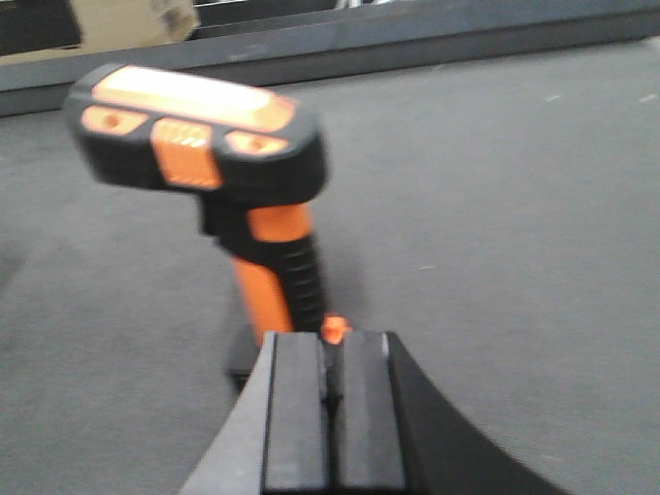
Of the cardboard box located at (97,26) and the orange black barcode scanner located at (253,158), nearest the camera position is the orange black barcode scanner.
